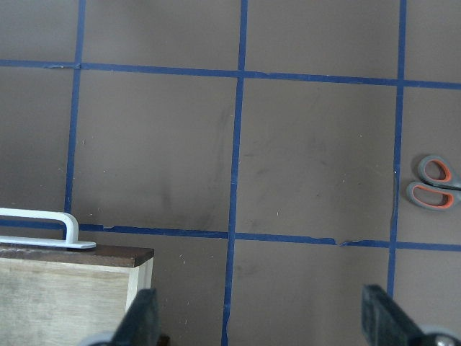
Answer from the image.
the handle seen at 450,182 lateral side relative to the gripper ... right
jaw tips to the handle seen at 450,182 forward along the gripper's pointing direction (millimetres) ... 330
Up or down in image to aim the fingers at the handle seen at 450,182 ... up
